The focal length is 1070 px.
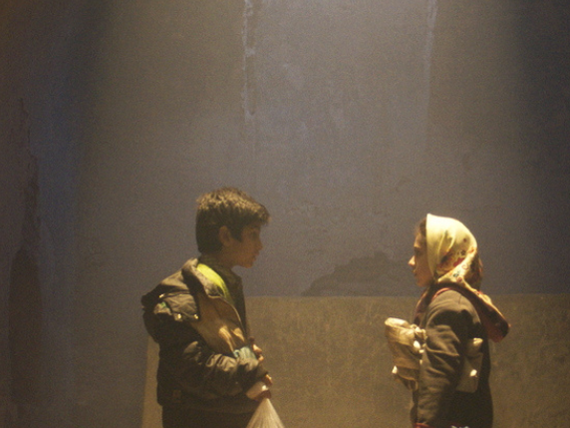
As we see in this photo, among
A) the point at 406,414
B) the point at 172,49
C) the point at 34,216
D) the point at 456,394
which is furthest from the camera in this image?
the point at 172,49

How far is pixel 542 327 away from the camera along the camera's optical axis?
6021 mm

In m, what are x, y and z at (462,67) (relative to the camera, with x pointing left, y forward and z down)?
(-1.80, 10.86, -1.48)

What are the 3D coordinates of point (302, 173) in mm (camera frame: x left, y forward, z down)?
(-191, 11515, -434)

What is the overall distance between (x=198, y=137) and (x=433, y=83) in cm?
248

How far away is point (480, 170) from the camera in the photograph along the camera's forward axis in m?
10.7

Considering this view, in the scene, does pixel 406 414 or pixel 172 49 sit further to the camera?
pixel 172 49

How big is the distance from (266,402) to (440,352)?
0.73 meters

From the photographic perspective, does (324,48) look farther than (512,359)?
Yes

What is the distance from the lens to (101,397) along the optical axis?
9958 mm

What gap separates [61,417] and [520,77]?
17.8ft

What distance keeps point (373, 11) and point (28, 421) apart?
6.24 m

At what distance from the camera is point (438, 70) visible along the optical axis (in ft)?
36.2

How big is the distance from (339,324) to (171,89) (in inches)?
213

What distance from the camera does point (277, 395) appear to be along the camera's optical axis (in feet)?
19.7

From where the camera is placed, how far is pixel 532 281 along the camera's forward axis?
33.8ft

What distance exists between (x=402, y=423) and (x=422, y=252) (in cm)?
200

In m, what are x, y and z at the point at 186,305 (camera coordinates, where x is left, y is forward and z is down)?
(0.37, 4.09, 0.35)

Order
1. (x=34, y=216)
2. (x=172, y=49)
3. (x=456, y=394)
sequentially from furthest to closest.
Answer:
(x=172, y=49)
(x=34, y=216)
(x=456, y=394)

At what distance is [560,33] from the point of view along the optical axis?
10200 millimetres

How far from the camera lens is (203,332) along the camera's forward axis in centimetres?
408

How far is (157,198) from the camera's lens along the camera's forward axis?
1062cm

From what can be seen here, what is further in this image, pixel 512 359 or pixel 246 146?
pixel 246 146
